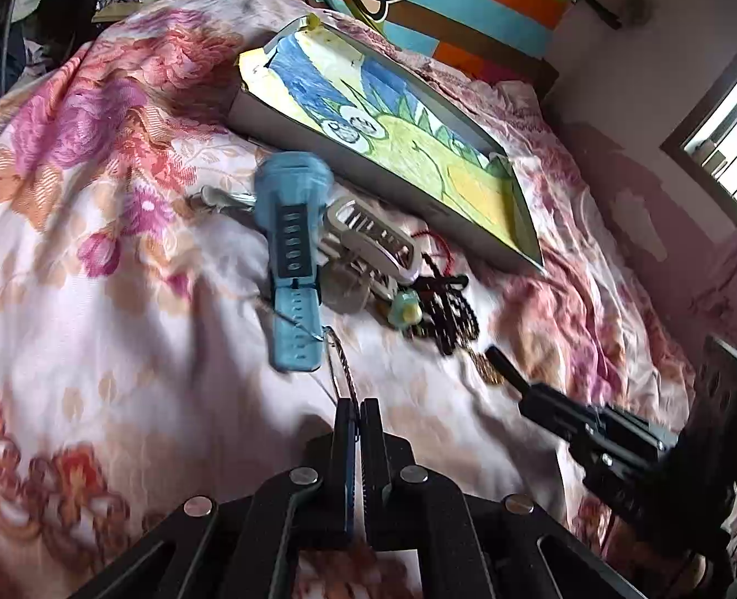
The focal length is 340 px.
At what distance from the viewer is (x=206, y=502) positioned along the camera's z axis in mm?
63

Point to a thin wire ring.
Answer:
(338,363)

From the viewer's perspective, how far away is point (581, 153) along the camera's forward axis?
130.2 cm

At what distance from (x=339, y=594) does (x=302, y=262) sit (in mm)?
136

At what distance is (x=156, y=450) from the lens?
0.319 feet

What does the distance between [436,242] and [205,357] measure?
23.1 cm

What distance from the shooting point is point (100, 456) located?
8.4 cm

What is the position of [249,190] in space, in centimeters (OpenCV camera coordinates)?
(-7.2, -6.8, 19.2)

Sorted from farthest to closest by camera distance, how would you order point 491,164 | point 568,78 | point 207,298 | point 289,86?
point 568,78, point 491,164, point 289,86, point 207,298

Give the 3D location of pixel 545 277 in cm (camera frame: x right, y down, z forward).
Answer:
(21.8, -3.0, 37.9)

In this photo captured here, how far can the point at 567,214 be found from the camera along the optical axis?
816mm

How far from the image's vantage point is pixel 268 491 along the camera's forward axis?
68 mm

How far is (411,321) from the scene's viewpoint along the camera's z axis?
204 mm

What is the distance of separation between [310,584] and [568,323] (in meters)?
0.366

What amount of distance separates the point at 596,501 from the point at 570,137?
5.803 feet

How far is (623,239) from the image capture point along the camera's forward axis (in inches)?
41.09

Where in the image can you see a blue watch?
[289, 246]

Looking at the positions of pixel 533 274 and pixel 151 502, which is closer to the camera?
pixel 151 502
